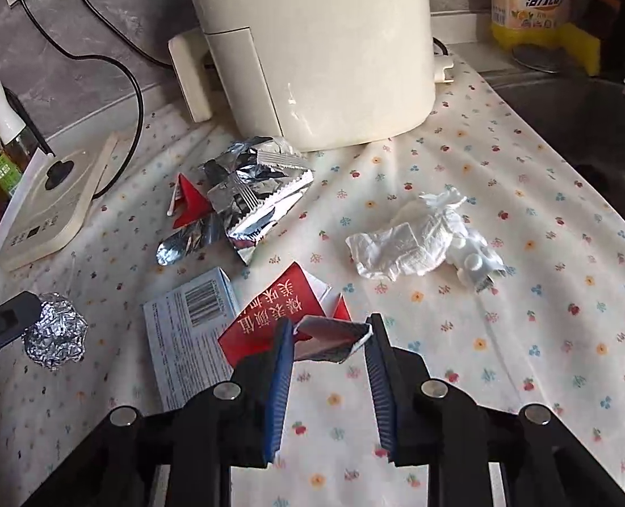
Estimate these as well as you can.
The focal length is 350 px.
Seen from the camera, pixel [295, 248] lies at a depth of 0.253 meters.
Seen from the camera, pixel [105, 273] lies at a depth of 0.291 meters.
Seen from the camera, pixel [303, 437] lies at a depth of 0.174 meters.
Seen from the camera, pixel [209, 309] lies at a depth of 0.209 meters.
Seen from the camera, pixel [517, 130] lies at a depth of 0.282 meters.
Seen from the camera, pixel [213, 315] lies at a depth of 0.206 meters.
